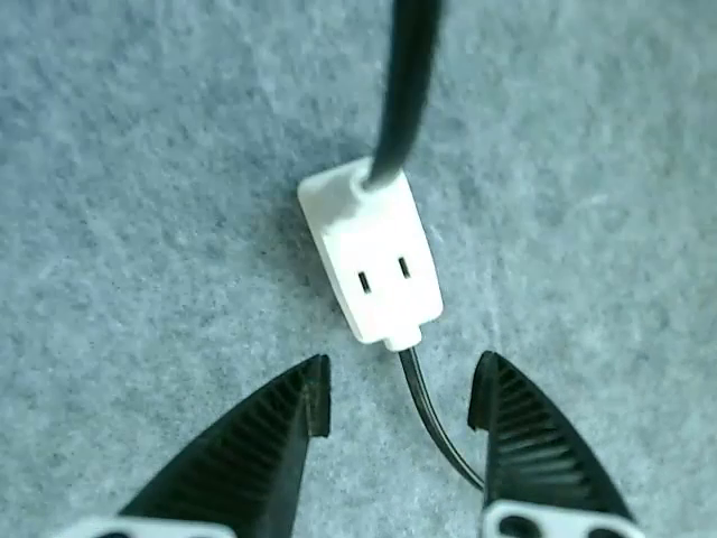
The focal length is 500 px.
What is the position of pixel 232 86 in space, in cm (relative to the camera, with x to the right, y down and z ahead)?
(-4.4, -5.6, 15.6)

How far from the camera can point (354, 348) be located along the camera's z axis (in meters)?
0.186

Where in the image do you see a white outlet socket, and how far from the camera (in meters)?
(375, 252), 0.158 meters

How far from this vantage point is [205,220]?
16.5 centimetres

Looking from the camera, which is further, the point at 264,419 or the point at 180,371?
the point at 180,371

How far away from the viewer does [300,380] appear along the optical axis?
4.54 inches

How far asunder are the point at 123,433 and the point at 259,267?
0.076m

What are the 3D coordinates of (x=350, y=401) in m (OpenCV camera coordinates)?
(-0.009, 0.050, 0.191)

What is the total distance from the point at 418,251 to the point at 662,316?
0.384 ft

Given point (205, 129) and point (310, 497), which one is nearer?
point (205, 129)

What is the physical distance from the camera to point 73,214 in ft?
0.515

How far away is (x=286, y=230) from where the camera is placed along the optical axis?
170mm

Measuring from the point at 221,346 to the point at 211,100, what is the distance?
8.2 centimetres

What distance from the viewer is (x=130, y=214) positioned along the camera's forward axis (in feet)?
0.525

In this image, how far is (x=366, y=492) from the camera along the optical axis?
0.662 ft

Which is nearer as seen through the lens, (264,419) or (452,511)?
(264,419)

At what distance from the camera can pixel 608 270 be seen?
0.649 ft

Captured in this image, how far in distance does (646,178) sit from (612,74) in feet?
0.135
